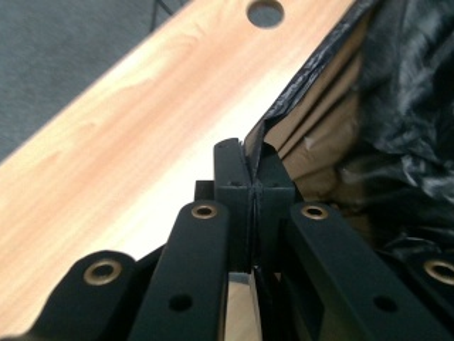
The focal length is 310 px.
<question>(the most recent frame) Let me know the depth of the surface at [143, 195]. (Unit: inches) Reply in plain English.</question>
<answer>13.3 inches.</answer>
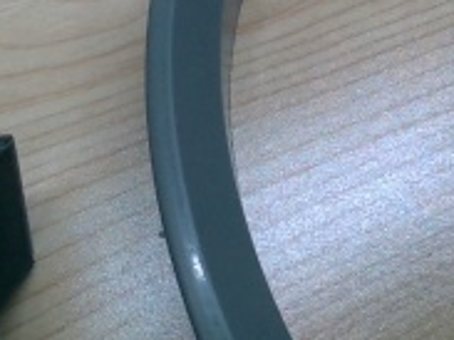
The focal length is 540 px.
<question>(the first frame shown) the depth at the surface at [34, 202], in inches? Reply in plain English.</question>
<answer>13.3 inches from the camera.</answer>
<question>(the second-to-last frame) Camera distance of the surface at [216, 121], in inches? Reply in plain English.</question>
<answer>Roughly 14.2 inches from the viewpoint.</answer>
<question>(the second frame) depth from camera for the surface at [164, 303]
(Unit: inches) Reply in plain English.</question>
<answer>3.7 inches.</answer>
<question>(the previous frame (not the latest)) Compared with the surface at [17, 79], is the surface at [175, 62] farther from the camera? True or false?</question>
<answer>false</answer>
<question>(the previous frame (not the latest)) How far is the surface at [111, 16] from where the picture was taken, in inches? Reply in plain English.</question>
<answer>45.9 inches.</answer>
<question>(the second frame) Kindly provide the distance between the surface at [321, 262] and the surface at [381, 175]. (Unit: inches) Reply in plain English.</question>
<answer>~0.8 inches</answer>
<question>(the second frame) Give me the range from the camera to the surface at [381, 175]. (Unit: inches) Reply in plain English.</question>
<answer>Its depth is about 4.0 inches.</answer>
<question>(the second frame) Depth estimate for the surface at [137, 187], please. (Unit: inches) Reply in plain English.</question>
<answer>Its depth is about 4.0 inches.</answer>
